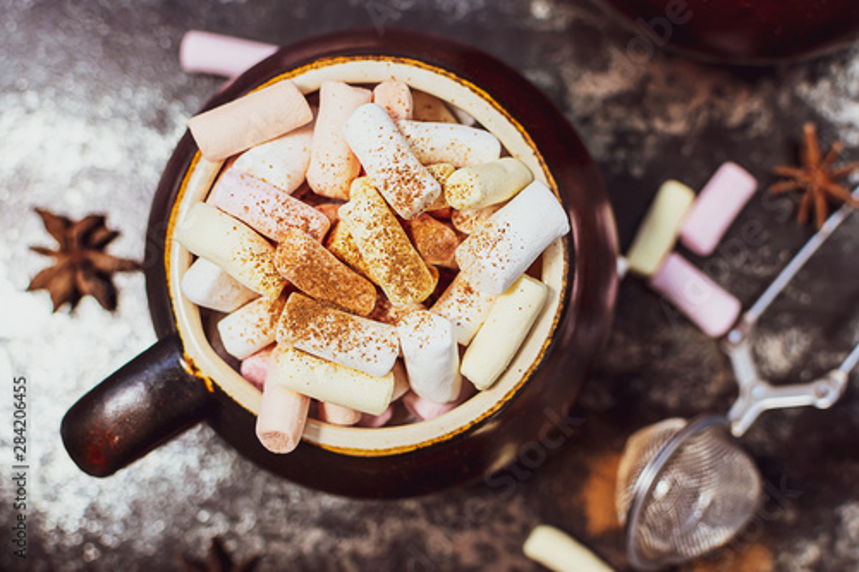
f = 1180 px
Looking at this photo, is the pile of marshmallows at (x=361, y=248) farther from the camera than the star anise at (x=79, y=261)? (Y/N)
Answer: N
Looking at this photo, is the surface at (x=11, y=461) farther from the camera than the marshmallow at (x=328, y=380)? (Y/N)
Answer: Y
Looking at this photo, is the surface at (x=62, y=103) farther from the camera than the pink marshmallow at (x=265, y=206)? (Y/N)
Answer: Y
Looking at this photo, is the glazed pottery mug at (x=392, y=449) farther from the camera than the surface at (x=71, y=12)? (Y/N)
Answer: N
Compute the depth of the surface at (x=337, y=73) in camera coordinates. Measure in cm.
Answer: 25.5 centimeters.
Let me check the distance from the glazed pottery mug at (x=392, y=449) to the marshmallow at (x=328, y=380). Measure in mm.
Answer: Close to 22 millimeters.
